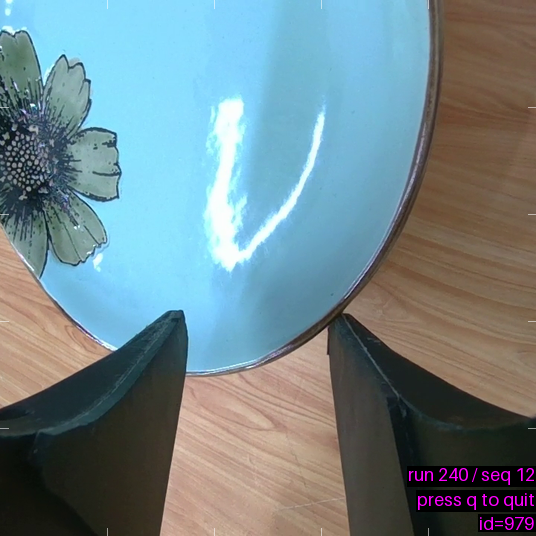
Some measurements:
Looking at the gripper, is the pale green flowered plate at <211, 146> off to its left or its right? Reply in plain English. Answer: My answer: left.
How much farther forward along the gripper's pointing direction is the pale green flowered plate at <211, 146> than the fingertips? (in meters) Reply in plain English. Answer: Around 0.065 meters to go.
